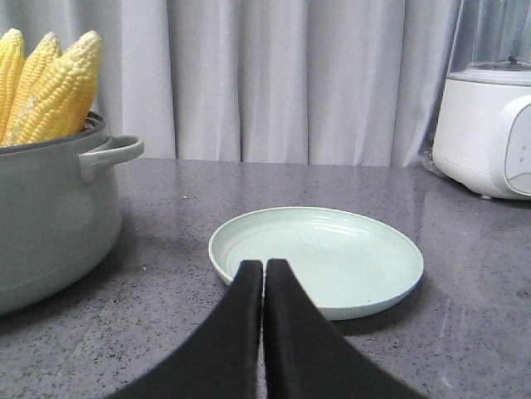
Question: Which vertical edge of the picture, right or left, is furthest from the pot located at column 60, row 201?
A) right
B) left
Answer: A) right

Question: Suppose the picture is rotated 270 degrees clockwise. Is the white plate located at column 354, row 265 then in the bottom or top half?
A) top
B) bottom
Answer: A) top

